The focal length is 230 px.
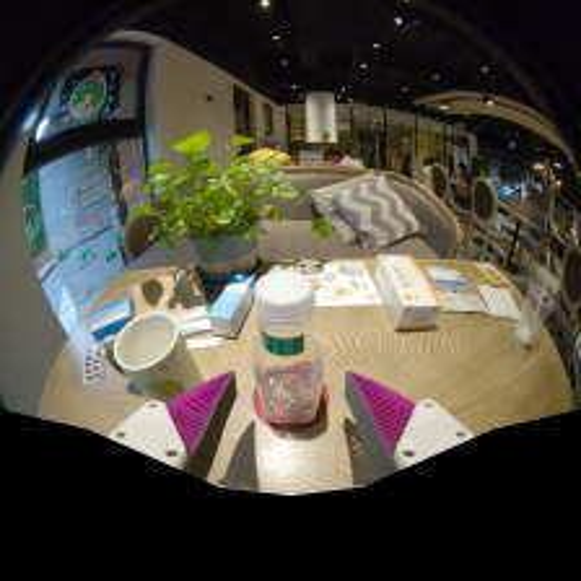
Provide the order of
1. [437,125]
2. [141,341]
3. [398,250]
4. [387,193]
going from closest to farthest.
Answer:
[141,341], [398,250], [387,193], [437,125]

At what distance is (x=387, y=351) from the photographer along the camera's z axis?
290 millimetres

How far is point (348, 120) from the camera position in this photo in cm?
444.3

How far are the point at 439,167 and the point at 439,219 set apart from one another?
5.905 ft

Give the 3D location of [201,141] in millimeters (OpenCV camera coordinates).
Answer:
(-133, -220, 262)

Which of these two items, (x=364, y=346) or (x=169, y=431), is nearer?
(x=169, y=431)

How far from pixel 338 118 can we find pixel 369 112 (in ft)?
2.864

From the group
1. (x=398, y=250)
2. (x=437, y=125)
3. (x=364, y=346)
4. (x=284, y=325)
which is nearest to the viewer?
(x=284, y=325)

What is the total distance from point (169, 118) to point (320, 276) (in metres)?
1.868

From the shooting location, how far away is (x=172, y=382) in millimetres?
195

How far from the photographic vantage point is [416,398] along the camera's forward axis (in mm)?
223

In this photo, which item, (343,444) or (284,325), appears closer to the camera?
(284,325)

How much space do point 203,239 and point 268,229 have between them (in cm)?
92.2

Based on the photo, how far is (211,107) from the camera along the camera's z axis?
1.846m

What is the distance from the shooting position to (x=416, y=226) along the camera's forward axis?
1060 millimetres

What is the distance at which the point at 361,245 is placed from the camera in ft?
3.508

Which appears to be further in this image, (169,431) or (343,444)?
(343,444)

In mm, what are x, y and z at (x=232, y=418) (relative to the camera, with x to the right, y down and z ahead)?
(-67, 146, 221)

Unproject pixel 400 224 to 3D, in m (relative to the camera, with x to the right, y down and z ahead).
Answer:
(0.570, -0.340, 1.047)

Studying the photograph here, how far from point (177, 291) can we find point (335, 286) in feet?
0.983

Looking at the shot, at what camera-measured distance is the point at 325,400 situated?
236mm

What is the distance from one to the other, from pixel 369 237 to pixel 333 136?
4.257 metres

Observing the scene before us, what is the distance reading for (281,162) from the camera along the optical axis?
1863 mm
